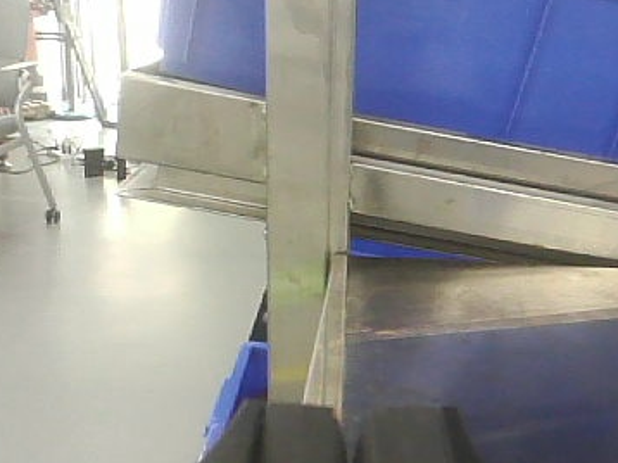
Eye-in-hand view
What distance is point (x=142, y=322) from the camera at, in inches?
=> around 95.1 in
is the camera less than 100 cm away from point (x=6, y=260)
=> no
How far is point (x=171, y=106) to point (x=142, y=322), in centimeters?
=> around 181.0 cm
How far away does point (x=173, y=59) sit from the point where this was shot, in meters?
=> around 0.709 m
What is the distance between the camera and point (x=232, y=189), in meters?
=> around 0.696 m
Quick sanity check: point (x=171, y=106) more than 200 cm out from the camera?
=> no
